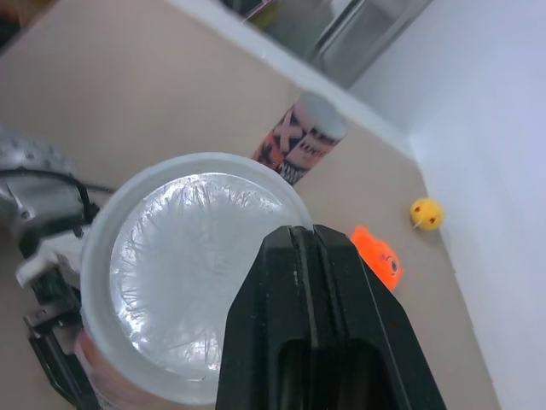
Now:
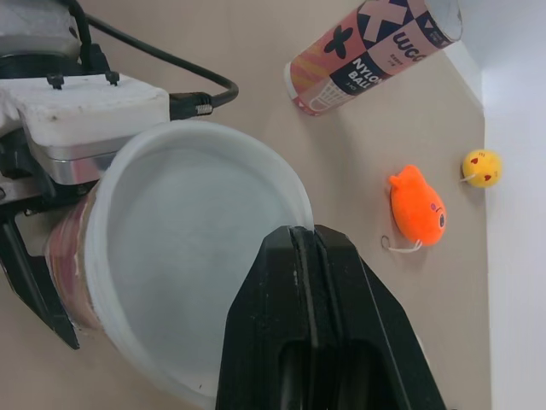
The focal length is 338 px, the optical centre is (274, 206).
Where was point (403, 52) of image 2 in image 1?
[310, 153]
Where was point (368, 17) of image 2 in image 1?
[279, 137]
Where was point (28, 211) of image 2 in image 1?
[61, 323]
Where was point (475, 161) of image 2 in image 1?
[418, 209]
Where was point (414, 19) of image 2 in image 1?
[307, 133]
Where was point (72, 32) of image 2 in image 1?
[79, 200]
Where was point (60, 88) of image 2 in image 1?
[80, 236]
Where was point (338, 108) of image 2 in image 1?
hidden
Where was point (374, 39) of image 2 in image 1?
[287, 149]
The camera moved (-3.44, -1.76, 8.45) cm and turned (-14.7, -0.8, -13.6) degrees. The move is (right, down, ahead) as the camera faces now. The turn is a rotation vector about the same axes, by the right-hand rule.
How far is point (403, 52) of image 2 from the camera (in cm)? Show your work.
Same point in image 1: (310, 153)
Lens distortion: small
With the camera's turn undone = (310, 153) rotated by (14.7, 0.8, 13.6) degrees = (341, 71)
Parallax in x = 341 − 403 = -62 px
Pixels from centre = 341 − 274 = 67 px
Depth = (focal length × move right − pixels from centre × move ahead) ÷ parallax = (338 × (-3.44) − 67 × 8.45) ÷ (-62) = (-1162.72 − 566.15) ÷ (-62) = -1728.87 ÷ (-62) = 27.9 cm
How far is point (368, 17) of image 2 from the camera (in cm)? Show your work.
Same point in image 1: (279, 137)
Lens distortion: small
With the camera's turn undone = (279, 137) rotated by (14.7, 0.8, 13.6) degrees = (313, 44)
Parallax in x = 313 − 368 = -55 px
Pixels from centre = 313 − 274 = 39 px
Depth = (focal length × move right − pixels from centre × move ahead) ÷ parallax = (338 × (-3.44) − 39 × 8.45) ÷ (-55) = (-1162.72 − 329.55) ÷ (-55) = -1492.27 ÷ (-55) = 27.1 cm
